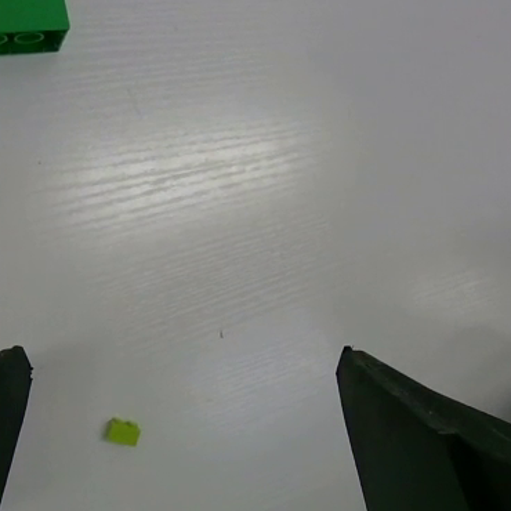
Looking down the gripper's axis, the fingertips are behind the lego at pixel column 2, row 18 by 15.0 centimeters.
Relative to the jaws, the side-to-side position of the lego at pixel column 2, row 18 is 7.7 centimeters to the left.
